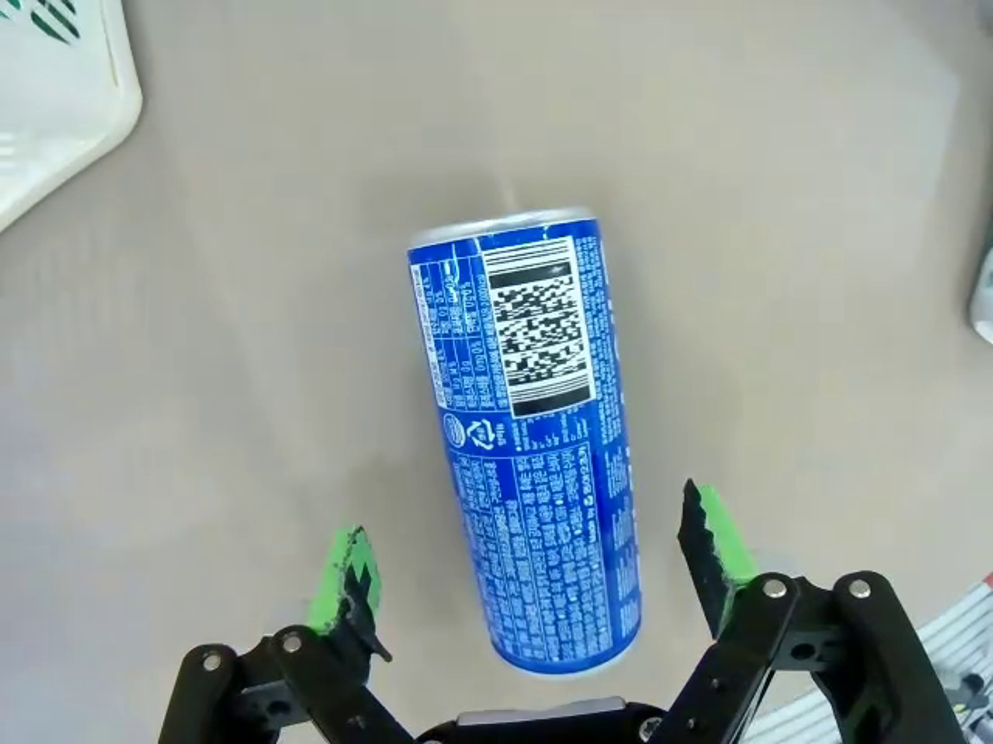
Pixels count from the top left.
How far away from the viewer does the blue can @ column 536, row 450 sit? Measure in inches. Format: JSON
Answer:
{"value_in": 5.3}
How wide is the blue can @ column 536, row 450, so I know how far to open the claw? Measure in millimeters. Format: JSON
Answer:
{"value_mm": 49}
